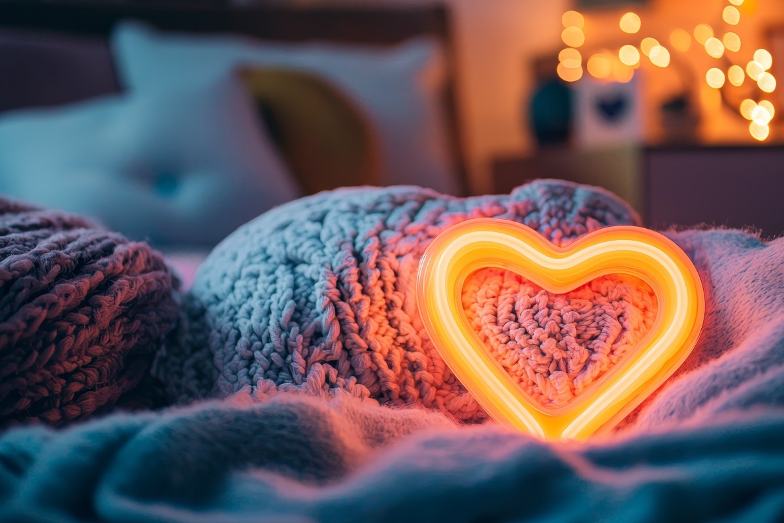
> Find the distance between the glowing neon heart near (560, 279) and the white pillow near (349, 69).
977 mm
> Figure out whether the glowing neon heart near (560, 279) or the yellow pillow near (315, 129) is nearer the camera.
the glowing neon heart
> Estimate how far from the lens the white pillow near (349, 69) is.
1546 mm
> Camera-to-point at (625, 180) range?
1605 mm
> In terms of distance to the camera, which is greater: the point at (723, 435) or the point at (114, 293)?
the point at (114, 293)
> what depth is the point at (579, 224) at
693 mm
